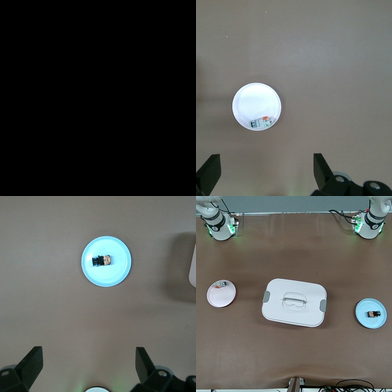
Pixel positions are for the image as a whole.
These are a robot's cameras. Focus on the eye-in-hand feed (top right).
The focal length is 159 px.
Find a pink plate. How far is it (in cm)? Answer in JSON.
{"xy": [255, 98], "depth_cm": 60.4}
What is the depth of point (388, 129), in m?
0.62
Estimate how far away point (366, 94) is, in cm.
60.4
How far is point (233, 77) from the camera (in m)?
0.59
